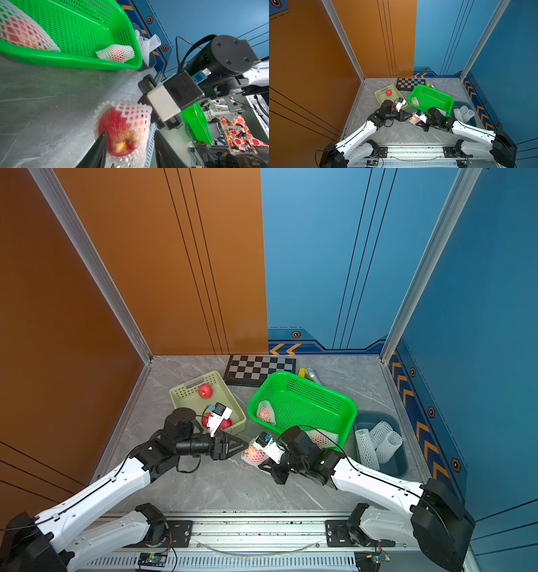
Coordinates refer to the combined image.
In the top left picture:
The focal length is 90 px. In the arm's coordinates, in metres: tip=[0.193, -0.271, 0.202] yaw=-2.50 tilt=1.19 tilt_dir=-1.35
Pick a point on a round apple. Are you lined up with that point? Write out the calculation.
Round apple: pixel (116, 128)
Spot straight below the gripper: (124, 136)
Error right in the image ≈ -0.010 m
Error up in the image ≈ 0.007 m
Image right, in the arm's axes = (cos(yaw), sin(yaw)) = (cos(-2.50), sin(-2.50)) = (-0.801, -0.598)
Image up, in the arm's axes = (-sin(yaw), cos(yaw)) = (0.598, -0.801)
Move = error right × image right + error up × image up = -0.010 × (-0.801, -0.598) + 0.007 × (0.598, -0.801) = (0.012, 0.000) m
New position = tip + move = (0.193, -0.271) + (0.012, 0.000) = (0.205, -0.271) m
Length of the move = √(0.012² + 0.000²) = 0.012 m
Lined up (within 0.02 m)? 0.012 < 0.02, so yes
